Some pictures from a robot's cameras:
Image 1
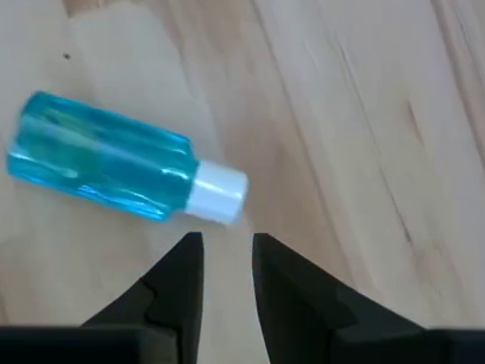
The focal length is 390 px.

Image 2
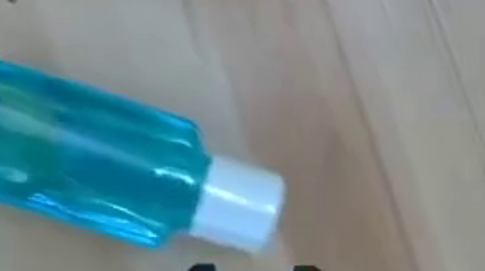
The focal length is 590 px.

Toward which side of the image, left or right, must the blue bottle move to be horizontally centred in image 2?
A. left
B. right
B
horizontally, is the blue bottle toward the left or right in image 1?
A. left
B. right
A
